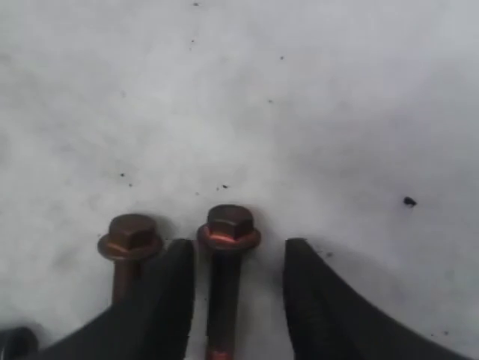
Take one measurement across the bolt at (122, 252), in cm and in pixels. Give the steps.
Actual size ≈ 1.7 cm
Endpoints: (102, 237), (141, 267)
Apparent size = √((141 − 102)² + (267 − 237)²) = 49 px
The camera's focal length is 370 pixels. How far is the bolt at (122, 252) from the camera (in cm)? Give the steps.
Depth = focal length × actual size ÷ apparent size = 370 × 1.7 ÷ 49 = 12.8 cm
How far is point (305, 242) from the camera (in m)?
0.113
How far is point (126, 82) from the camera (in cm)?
12.5
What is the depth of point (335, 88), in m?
0.122
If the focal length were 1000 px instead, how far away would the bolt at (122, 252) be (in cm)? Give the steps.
Depth = focal length × actual size ÷ apparent size = 1000 × 1.7 ÷ 49 = 34.7 cm
